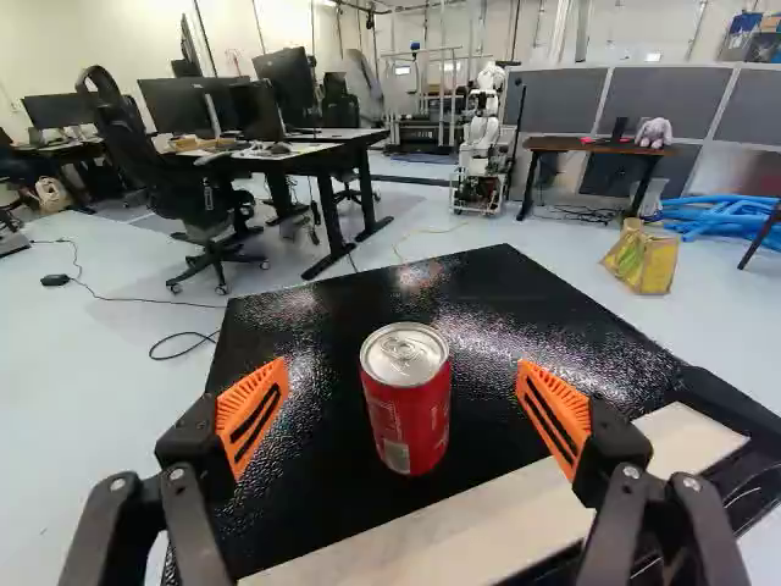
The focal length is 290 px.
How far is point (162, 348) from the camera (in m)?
1.507
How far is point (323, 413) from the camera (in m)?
0.264
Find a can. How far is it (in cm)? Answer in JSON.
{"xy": [410, 421], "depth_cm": 17.5}
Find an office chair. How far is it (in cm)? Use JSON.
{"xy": [201, 206], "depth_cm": 163.2}
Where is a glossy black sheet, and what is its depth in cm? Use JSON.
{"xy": [330, 490], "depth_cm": 21.2}
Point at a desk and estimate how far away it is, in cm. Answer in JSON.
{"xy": [299, 154], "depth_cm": 165.3}
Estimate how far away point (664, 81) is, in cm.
227.5
